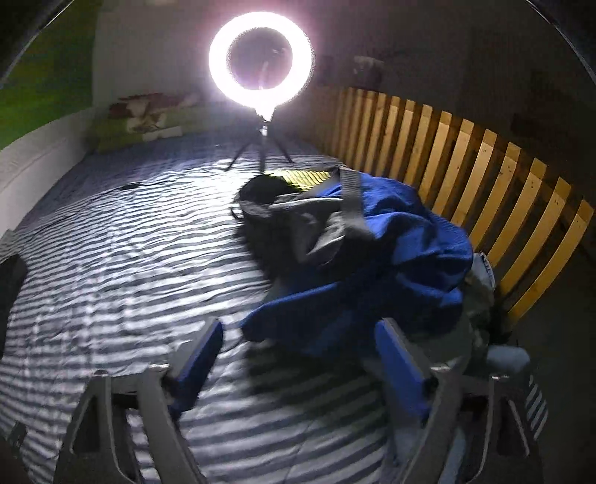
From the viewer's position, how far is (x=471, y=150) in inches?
12.04

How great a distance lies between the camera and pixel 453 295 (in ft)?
0.573

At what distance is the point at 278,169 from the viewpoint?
0.602m

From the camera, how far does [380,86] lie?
55.2 cm

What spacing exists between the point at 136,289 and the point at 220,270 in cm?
13.6

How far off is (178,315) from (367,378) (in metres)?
0.238

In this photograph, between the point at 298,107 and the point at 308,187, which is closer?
the point at 308,187

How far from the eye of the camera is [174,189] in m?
0.492

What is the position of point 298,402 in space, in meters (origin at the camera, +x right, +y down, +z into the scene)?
(-0.001, 0.144, 0.198)

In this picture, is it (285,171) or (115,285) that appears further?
(285,171)

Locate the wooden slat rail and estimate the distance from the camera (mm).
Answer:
(484, 179), 294 mm

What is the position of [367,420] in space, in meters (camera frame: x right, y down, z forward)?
(0.069, 0.165, 0.184)

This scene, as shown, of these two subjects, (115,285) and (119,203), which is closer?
(115,285)

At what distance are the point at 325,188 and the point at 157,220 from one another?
33.1 centimetres

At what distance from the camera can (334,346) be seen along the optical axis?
20.0cm

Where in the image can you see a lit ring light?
(261,56)

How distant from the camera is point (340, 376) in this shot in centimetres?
22.1

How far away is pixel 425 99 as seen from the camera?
418 millimetres

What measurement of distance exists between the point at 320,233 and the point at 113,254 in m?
0.367
